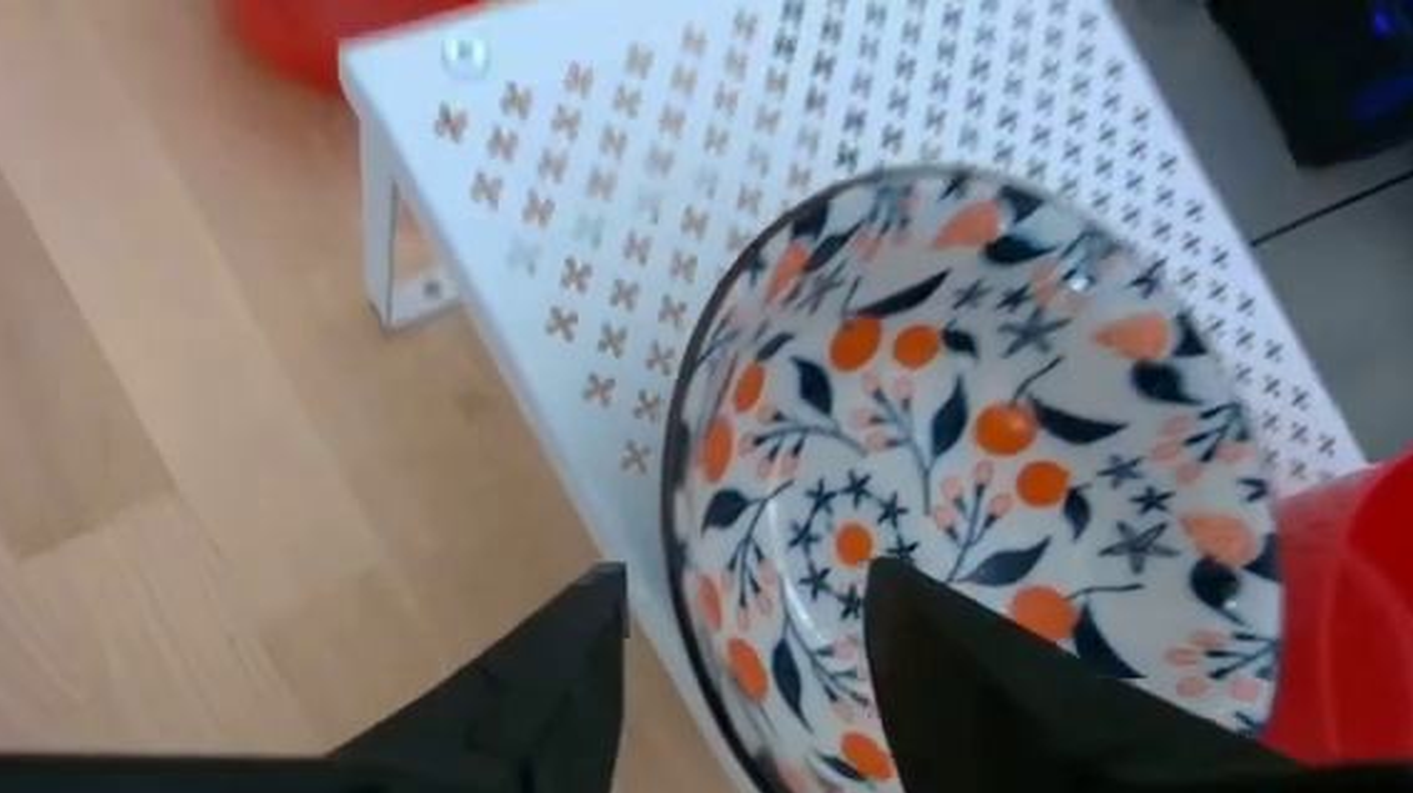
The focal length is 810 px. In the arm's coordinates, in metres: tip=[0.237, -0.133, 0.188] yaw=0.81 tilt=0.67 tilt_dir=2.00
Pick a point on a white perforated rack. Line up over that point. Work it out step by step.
White perforated rack: at (599, 133)
Spot straight below the gripper: (537, 636)
Error right in the image: about -0.012 m (measured parallel to the ground, though from here the point appears right of the landing spot)
Error up in the image: about 0.104 m
Image right, in the arm's axes = (cos(yaw), sin(yaw)) = (cos(0.81), sin(0.81)) = (0.689, 0.724)
Image up, in the arm's axes = (-sin(yaw), cos(yaw)) = (-0.724, 0.689)
Move = error right * image right + error up * image up = -0.012 * (0.689, 0.724) + 0.104 * (-0.724, 0.689) = (-0.084, 0.063) m
Goal = tip + move = (0.237, -0.133) + (-0.084, 0.063) = (0.153, -0.070) m
Length of the move = sqrt((-0.084)^2 + 0.063^2) = 0.105 m
Lined up already (within 0.02 m)? 0.105 >= 0.02, so no
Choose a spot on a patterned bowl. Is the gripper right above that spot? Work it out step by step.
Patterned bowl: at (960, 410)
Spot straight below the gripper: (537, 636)
Error right in the image: about 0.061 m
Error up in the image: about 0.042 m
Image right, in the arm's axes = (cos(yaw), sin(yaw)) = (cos(0.81), sin(0.81)) = (0.689, 0.724)
Image up, in the arm's axes = (-sin(yaw), cos(yaw)) = (-0.724, 0.689)
Move = error right * image right + error up * image up = 0.061 * (0.689, 0.724) + 0.042 * (-0.724, 0.689) = (0.012, 0.073) m
Goal = tip + move = (0.237, -0.133) + (0.012, 0.073) = (0.249, -0.060) m
Length of the move = sqrt(0.012^2 + 0.073^2) = 0.074 m
Lined up (within 0.02 m)? 0.074 >= 0.02, so no
